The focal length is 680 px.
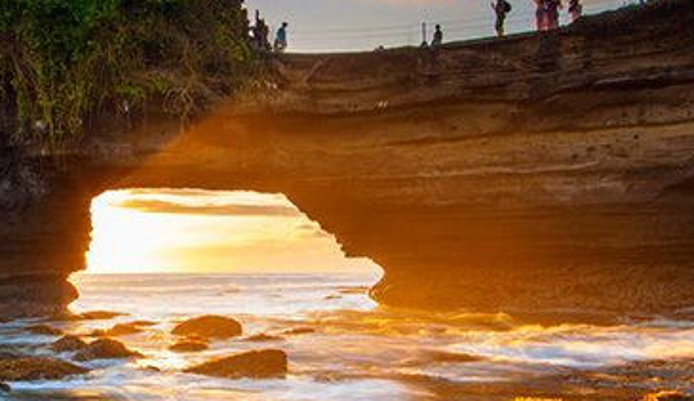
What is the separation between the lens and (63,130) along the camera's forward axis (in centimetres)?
1544

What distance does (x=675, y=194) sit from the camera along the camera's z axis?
49.8 feet

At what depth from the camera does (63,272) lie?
738 inches

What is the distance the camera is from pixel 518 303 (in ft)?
58.9

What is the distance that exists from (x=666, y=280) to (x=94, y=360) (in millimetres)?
12929

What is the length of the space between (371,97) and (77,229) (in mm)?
9031

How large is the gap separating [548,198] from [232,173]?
25.0ft

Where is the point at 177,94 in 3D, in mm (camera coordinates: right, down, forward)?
(-3988, -2460, 15741)

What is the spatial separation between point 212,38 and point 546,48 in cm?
747

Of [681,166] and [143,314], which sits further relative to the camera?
[143,314]

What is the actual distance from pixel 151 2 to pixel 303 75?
12.6 feet

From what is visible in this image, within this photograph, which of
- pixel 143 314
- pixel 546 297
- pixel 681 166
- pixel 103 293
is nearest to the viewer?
pixel 681 166

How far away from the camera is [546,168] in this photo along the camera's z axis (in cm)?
1569

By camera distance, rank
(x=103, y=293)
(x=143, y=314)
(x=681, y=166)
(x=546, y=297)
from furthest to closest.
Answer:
1. (x=103, y=293)
2. (x=143, y=314)
3. (x=546, y=297)
4. (x=681, y=166)

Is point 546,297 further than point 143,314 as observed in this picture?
No

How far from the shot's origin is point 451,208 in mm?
16593

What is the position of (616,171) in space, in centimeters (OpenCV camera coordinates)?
(572, -58, 1533)

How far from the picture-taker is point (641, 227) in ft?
52.0

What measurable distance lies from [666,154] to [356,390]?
31.2 feet

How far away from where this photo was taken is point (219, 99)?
16.0m

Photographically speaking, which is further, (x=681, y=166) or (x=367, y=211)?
(x=367, y=211)

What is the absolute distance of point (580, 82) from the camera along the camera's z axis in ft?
50.3

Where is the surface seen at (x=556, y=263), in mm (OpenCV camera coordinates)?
(5114, 1593, 17501)
